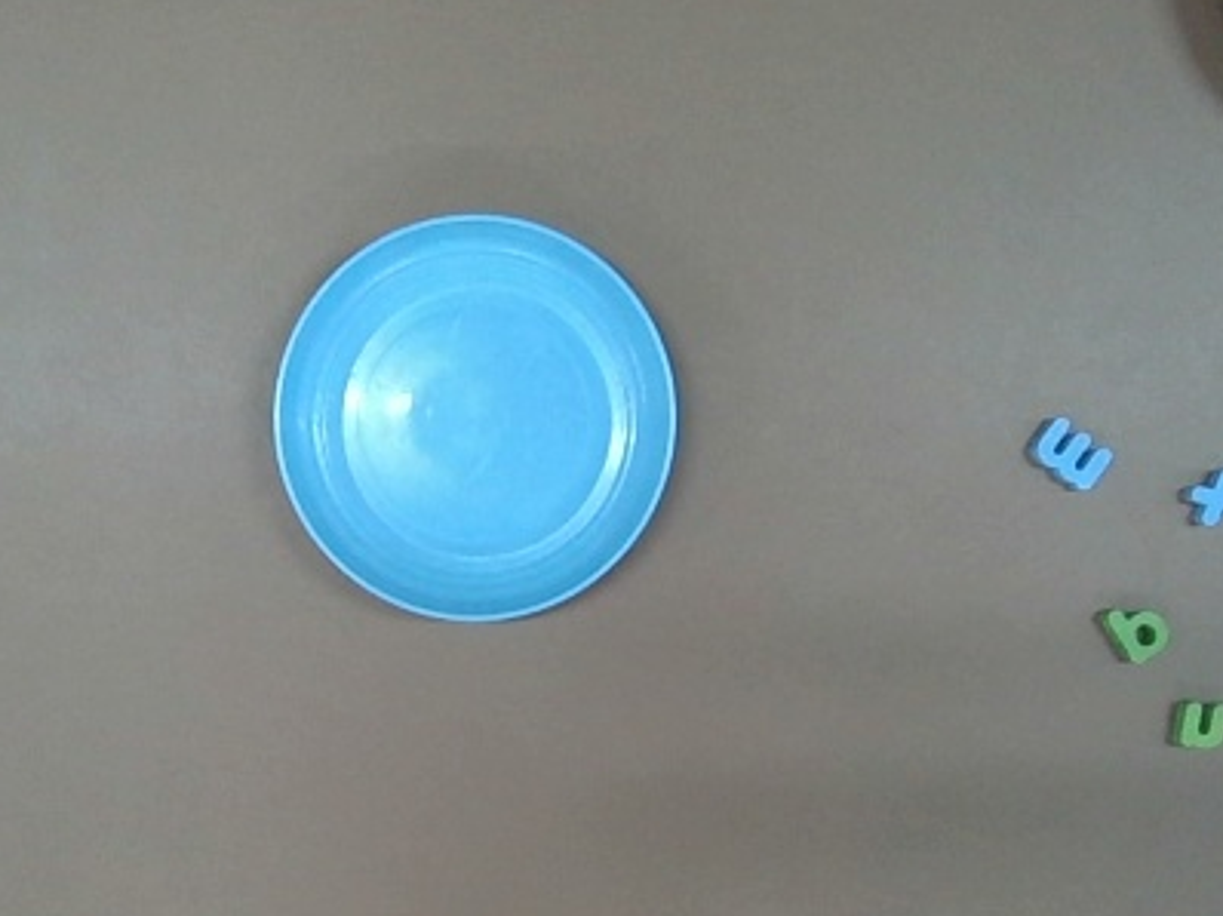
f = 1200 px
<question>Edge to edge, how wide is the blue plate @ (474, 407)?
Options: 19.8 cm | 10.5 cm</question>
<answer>19.8 cm</answer>
